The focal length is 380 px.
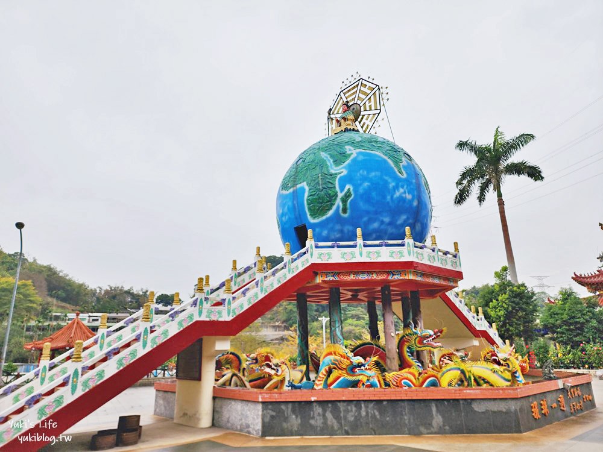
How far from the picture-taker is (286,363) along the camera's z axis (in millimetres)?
12875

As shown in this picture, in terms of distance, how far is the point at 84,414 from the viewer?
873cm

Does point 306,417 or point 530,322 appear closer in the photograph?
point 306,417

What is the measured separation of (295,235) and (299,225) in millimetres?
583

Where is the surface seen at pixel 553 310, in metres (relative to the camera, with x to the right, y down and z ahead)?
(22.61, 7.54, 34.44)

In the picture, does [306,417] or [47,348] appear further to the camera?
[306,417]

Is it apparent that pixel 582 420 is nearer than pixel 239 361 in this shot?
Yes

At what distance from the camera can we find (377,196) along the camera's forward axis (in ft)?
46.8

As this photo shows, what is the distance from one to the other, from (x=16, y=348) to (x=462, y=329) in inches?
2102

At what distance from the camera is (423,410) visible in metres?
10.5

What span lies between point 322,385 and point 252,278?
5.87m

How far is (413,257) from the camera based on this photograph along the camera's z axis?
13445 mm

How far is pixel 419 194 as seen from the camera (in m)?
15.1

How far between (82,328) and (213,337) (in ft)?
44.1

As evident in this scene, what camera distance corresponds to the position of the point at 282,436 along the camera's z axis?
413 inches

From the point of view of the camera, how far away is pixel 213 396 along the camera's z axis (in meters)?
12.4

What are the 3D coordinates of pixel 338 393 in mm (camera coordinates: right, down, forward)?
(1042, 4704, 10805)

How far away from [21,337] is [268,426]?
5761 cm

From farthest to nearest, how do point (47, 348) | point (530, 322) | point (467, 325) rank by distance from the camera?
point (530, 322)
point (467, 325)
point (47, 348)

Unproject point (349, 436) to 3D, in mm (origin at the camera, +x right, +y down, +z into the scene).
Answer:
(1304, 5715, 10453)

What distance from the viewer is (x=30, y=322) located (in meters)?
60.9

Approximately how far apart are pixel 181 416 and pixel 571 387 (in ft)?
43.0

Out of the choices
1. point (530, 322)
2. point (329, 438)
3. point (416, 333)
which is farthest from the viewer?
point (530, 322)
